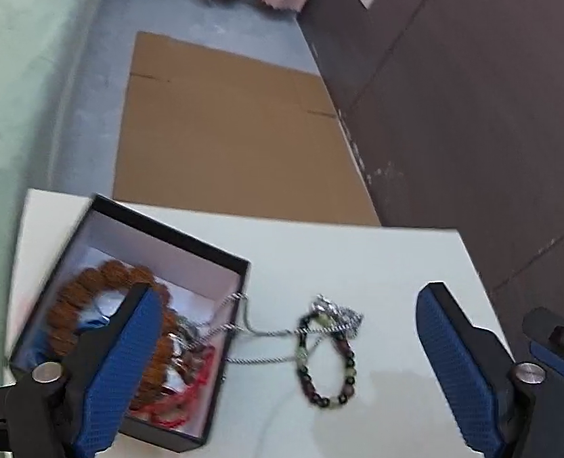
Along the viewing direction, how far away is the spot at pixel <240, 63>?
I'd say 1258 mm.

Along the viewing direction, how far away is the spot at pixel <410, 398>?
I'd say 303 mm.

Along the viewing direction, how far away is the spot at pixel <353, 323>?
I'd say 312 mm.

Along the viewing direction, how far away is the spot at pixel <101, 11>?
I'd say 1120 mm.

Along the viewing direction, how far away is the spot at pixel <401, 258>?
I'd say 389 mm.

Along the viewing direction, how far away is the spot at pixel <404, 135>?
I'd say 1027 mm.

